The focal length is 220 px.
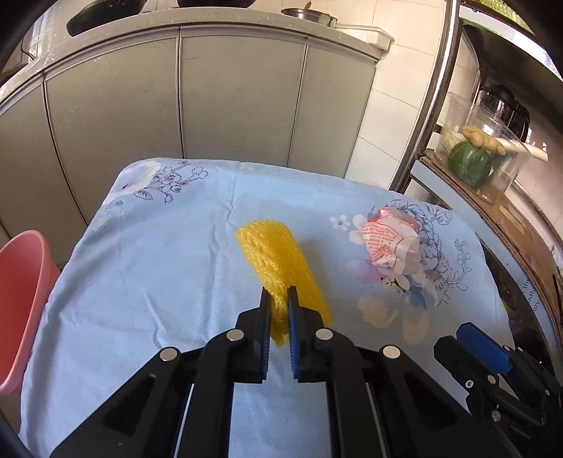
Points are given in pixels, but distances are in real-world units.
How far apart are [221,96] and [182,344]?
640mm

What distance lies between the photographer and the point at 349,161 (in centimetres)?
102.9

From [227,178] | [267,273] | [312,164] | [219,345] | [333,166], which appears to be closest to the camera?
[219,345]

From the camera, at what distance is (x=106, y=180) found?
1.601 feet

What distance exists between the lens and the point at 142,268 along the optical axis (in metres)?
0.157

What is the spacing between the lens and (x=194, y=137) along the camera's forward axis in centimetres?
57.5

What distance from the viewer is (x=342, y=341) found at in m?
0.074

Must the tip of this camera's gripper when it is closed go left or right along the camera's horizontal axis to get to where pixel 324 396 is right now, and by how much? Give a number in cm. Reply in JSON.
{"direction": "right", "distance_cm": 2.9}

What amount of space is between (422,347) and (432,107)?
16.37 inches

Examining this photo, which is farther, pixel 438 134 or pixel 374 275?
pixel 438 134

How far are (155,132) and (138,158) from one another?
95 mm

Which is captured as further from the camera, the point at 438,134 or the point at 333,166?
the point at 333,166

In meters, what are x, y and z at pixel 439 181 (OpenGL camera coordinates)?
(0.314, 0.112, -0.332)

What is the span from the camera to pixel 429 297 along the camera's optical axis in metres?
0.176

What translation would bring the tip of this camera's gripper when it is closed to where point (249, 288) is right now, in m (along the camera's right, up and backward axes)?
(-0.023, -0.004, -0.032)

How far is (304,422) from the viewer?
0.099 meters

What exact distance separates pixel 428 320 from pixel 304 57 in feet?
2.543

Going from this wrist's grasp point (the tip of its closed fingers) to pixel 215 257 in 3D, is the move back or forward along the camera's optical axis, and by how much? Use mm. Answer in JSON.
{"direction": "forward", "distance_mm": 46}

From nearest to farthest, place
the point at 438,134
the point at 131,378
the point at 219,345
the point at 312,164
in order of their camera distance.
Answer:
the point at 131,378, the point at 219,345, the point at 438,134, the point at 312,164

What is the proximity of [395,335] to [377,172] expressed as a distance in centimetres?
93.7

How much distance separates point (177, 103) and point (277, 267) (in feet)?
1.959

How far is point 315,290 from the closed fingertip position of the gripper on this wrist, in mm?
26

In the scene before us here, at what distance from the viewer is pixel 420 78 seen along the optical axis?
1.723ft

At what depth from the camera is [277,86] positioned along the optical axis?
581 mm

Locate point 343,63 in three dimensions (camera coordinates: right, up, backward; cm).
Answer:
(24.3, 66.3, -59.9)

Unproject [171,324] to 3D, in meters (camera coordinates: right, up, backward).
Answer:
(-0.078, -0.061, -0.132)

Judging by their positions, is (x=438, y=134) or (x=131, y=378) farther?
(x=438, y=134)
